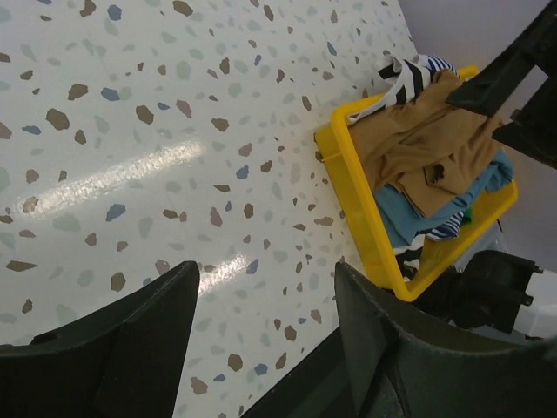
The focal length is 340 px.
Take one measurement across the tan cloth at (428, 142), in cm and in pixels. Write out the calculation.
Actual size ≈ 14.7 cm
Edge pixels: (405, 104), (460, 193)
Size in the image = √((460 - 405)² + (193 - 104)²) = 105 px
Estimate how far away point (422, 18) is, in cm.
60.4
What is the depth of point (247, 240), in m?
0.365
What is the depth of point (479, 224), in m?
0.527
